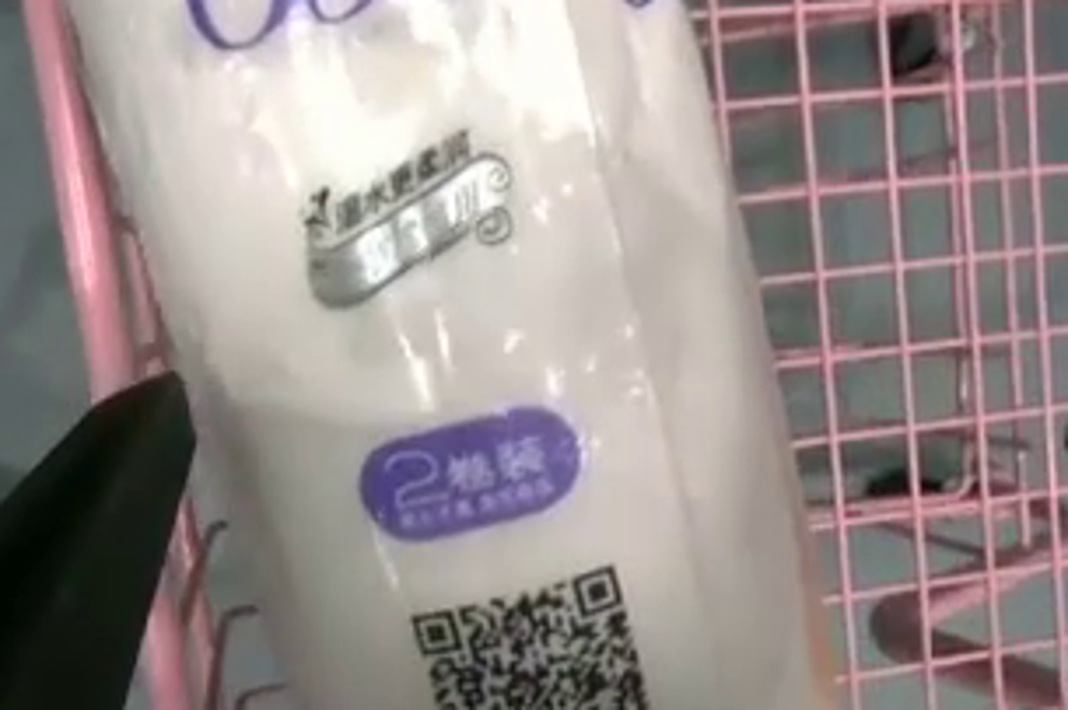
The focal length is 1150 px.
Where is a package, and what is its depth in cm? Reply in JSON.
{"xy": [393, 68], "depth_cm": 12.6}
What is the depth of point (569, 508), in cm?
13.5
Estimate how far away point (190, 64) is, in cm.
12.8
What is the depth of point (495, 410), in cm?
13.2
